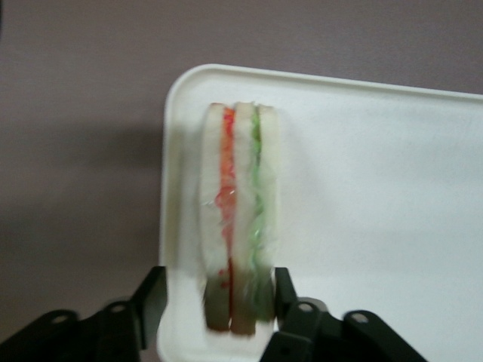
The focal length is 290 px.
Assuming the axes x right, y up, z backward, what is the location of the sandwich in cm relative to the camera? (-0.2, -2.7, -13.9)
